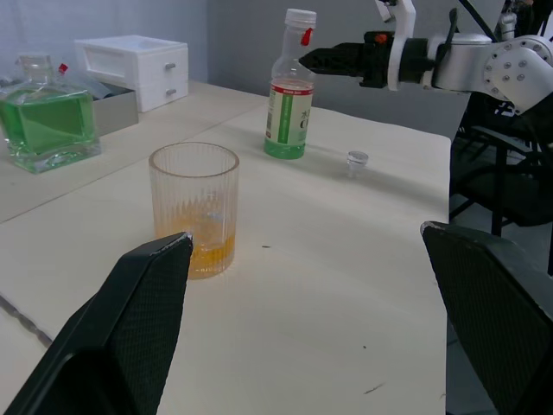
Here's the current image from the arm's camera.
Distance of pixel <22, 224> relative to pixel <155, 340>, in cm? Around 32.8 centimetres.
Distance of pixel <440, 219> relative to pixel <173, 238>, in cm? Around 38.3 centimetres.
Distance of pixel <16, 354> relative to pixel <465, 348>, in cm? Around 24.8 centimetres.
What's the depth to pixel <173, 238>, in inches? Around 3.7 inches.
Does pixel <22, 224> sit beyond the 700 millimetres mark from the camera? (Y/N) N.
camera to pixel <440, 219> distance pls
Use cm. Around 40.5 centimetres.
